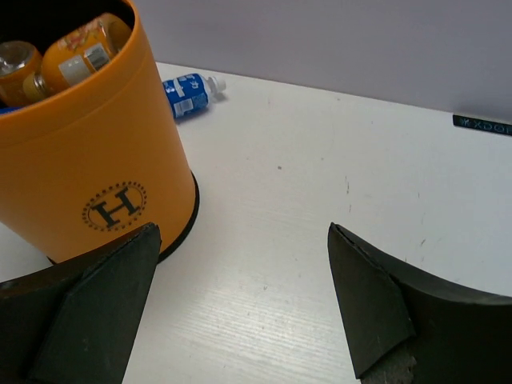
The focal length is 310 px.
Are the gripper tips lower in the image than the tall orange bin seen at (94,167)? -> Yes.
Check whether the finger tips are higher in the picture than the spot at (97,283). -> Yes.
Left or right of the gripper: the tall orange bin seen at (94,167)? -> Left.
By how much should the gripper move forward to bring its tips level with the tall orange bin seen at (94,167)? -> 4 in.
